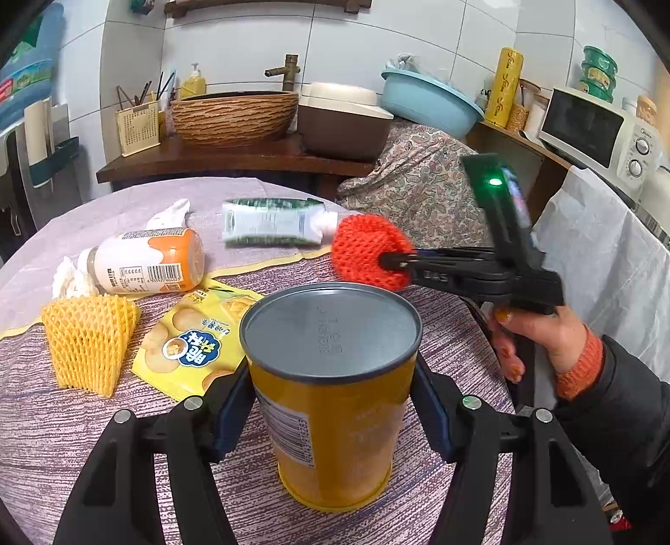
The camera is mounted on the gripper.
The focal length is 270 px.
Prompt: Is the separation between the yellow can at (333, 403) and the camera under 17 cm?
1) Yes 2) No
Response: 1)

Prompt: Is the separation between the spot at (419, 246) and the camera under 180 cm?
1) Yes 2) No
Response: 1)

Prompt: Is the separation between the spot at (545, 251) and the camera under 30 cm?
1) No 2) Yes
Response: 1)

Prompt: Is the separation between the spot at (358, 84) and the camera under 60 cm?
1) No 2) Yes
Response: 1)

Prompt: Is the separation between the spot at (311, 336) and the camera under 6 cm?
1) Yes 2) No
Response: 2)

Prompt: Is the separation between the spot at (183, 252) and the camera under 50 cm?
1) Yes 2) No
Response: 1)

